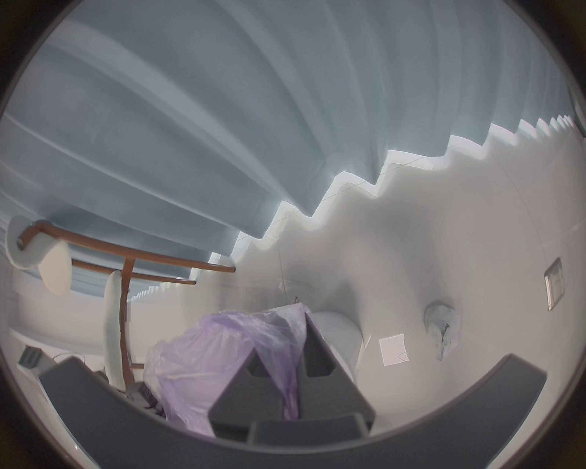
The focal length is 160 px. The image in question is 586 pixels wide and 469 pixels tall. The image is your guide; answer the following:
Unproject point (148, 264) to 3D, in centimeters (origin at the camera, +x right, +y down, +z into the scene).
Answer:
(-66.3, 13.6, 56.3)

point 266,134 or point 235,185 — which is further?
point 235,185

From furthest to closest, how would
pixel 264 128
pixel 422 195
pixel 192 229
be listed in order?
pixel 192 229
pixel 422 195
pixel 264 128

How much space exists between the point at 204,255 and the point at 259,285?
9.97 inches

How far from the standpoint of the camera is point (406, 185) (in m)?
0.373

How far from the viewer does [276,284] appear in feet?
1.587

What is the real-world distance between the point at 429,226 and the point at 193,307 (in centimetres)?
103.7

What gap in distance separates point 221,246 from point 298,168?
408 mm

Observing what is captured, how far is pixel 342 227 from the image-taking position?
432 millimetres

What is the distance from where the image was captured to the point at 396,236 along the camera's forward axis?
0.357 meters

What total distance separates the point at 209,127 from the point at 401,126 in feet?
1.285

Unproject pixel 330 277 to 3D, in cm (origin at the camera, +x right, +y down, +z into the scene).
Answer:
(10.1, 11.3, 41.1)

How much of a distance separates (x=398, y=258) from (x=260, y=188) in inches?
16.82

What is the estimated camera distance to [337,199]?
463 millimetres

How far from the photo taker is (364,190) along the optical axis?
42.9 centimetres

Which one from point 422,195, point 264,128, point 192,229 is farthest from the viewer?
point 192,229

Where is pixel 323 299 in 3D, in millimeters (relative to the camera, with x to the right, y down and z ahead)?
(83, 174, 405)

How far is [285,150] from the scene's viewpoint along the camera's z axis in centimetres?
32.9

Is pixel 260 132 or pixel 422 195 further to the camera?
pixel 422 195

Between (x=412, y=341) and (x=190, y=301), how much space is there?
96.6 centimetres

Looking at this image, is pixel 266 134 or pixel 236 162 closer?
pixel 266 134

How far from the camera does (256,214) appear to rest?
50.2 cm

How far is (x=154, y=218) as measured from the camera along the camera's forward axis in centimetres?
37.1
